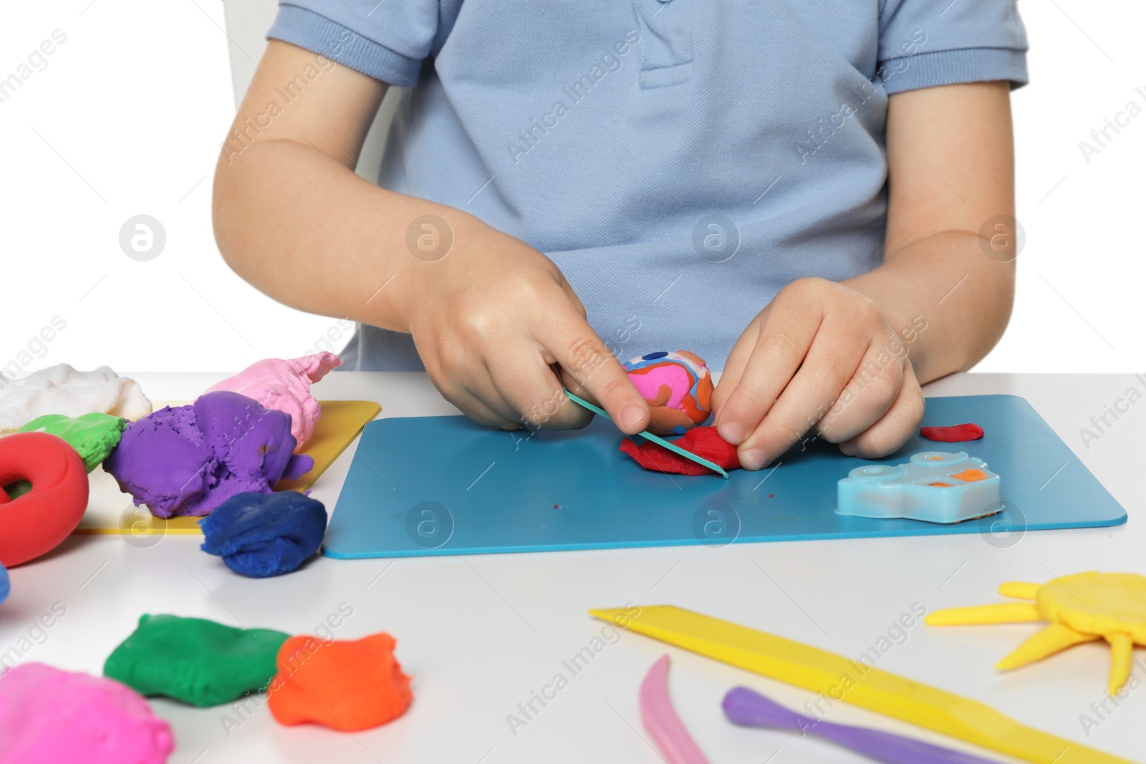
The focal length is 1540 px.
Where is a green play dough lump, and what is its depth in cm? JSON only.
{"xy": [195, 659], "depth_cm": 40.5}
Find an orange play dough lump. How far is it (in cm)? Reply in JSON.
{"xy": [339, 683], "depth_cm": 39.6}
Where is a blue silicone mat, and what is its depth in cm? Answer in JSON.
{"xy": [672, 510], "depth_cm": 50.8}
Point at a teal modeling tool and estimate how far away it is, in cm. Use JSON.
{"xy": [653, 437], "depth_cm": 53.4}
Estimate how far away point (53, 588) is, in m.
0.464
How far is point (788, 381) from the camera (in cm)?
55.7
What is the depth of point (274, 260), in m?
0.680
